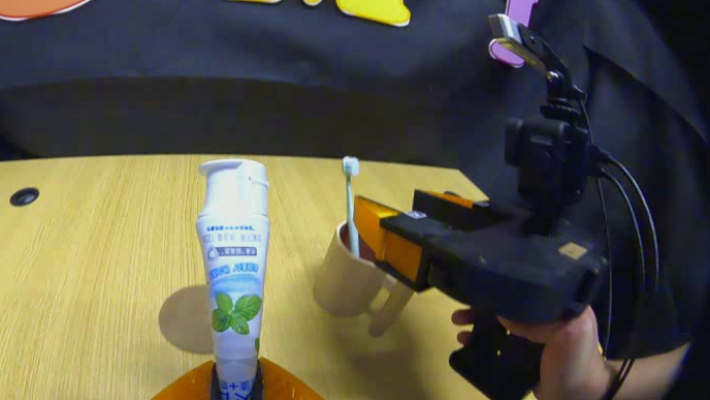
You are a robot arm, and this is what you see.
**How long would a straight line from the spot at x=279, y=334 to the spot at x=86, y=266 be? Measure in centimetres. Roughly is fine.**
They're about 25 centimetres apart.

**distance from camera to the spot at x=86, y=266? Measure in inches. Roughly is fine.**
It's roughly 11 inches from the lens.

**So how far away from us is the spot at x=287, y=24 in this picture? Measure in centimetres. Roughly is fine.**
The spot at x=287, y=24 sits about 47 centimetres away.

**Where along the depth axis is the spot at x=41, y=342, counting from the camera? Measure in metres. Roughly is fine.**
I'd estimate 0.19 metres.

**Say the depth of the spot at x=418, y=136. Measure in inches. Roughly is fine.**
Roughly 28 inches from the viewpoint.

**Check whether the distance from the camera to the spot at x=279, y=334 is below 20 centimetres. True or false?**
False

